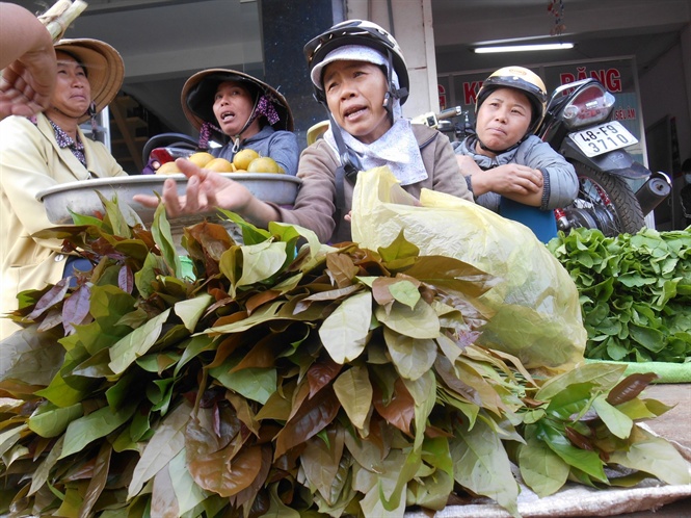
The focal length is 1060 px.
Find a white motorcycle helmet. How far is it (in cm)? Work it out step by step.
Location: (365, 40)
Edge pixels: (309, 41), (405, 65)
Apparent size = sqrt((405 - 309)^2 + (65 - 41)^2) = 99 px
Real size: about 23.2 cm
Distance from the camera = focal length * real size / apparent size = 1060 * 23.2 / 99 = 248.4 cm
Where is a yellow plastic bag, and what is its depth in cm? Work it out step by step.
Location: (492, 251)
Edge pixels: (359, 174), (585, 340)
Apparent size = sqrt((585 - 359)^2 + (340 - 174)^2) = 280 px
Real size: about 53.4 cm
Distance from the camera = focal length * real size / apparent size = 1060 * 53.4 / 280 = 202.2 cm
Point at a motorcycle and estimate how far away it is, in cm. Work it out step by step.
Location: (567, 136)
Edge pixels: (152, 140), (667, 178)
Apparent size = sqrt((667 - 152)^2 + (178 - 140)^2) = 516 px
Real size: about 193.4 cm
Distance from the camera = focal length * real size / apparent size = 1060 * 193.4 / 516 = 397.3 cm
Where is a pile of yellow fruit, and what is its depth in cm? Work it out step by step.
Location: (226, 165)
Edge pixels: (161, 164), (280, 165)
Apparent size = sqrt((280 - 161)^2 + (165 - 164)^2) = 119 px
Real size: about 27.3 cm
Distance from the camera = focal length * real size / apparent size = 1060 * 27.3 / 119 = 243.2 cm
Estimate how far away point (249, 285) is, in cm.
166.0
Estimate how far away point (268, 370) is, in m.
1.624
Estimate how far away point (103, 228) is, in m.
1.774
